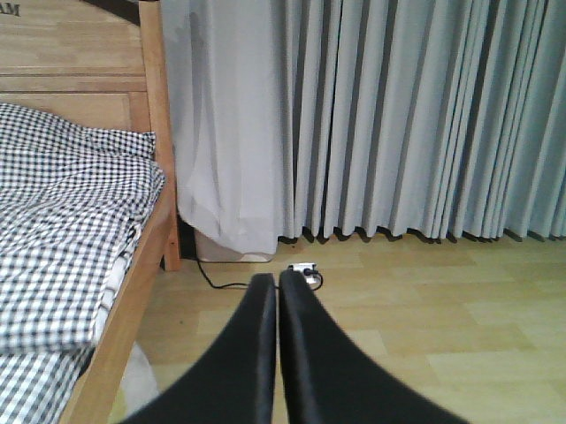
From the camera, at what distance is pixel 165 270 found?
1.792m

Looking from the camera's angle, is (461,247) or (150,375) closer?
(150,375)

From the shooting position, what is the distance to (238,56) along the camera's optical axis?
161.1 centimetres

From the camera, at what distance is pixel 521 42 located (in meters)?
1.730

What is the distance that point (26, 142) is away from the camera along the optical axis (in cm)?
135.3

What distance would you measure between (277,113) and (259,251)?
56.5 cm

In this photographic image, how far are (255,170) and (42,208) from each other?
32.42 inches

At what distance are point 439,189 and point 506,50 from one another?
60.7cm

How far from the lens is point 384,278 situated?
5.823ft

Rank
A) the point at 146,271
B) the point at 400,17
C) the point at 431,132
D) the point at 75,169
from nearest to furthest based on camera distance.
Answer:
the point at 146,271, the point at 75,169, the point at 400,17, the point at 431,132

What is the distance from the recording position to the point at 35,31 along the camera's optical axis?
1.418 meters

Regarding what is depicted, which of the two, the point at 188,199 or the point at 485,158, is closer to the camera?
the point at 188,199

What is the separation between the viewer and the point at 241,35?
1.590m

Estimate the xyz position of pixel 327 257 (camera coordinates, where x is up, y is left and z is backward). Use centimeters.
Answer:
(-28.2, -23.6, -191.2)

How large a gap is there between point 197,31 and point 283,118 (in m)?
0.460

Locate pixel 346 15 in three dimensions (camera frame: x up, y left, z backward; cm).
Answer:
(66.0, -26.9, -163.7)

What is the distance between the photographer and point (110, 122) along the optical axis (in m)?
1.546

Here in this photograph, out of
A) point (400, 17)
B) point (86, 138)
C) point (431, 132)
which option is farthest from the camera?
point (431, 132)

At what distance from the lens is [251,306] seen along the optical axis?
0.097 meters

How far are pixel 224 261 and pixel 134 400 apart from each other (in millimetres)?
733

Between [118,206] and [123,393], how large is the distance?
0.529m

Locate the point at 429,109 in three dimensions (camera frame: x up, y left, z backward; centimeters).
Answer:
(34.6, -64.7, -183.3)

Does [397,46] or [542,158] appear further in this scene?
[542,158]
